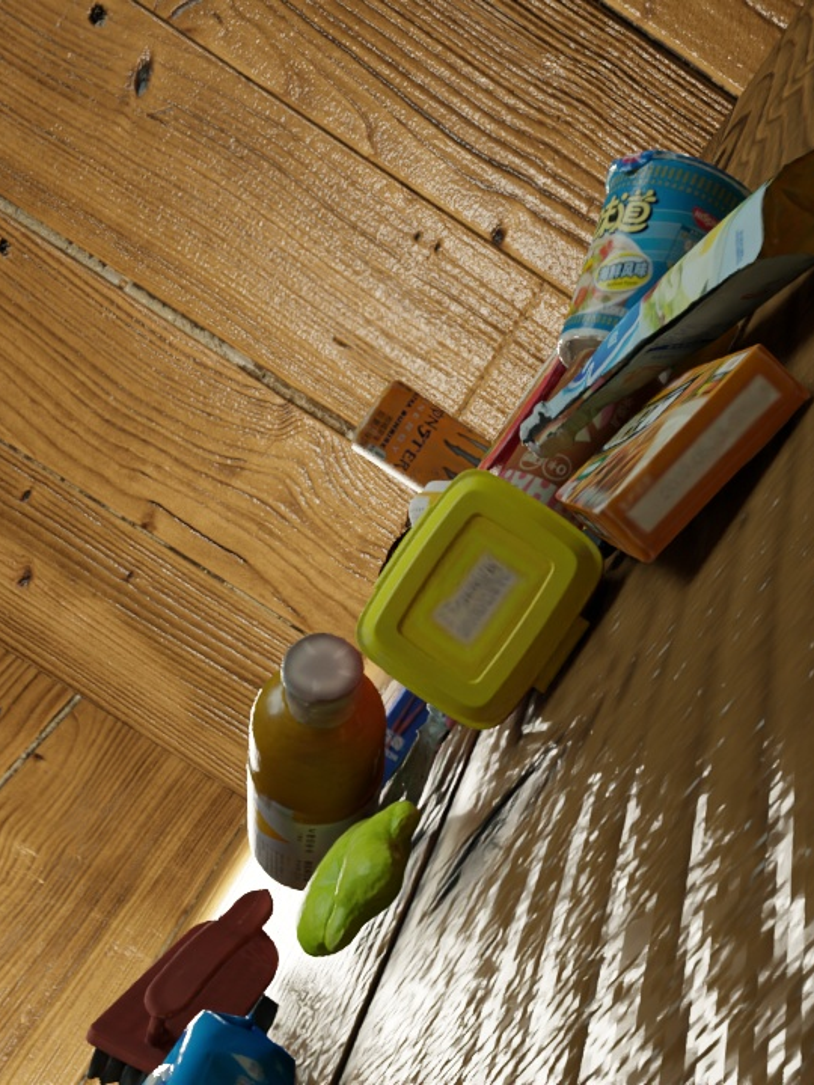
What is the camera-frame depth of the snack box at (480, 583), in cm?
57.8
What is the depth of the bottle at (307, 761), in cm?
68.9
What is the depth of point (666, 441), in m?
0.49
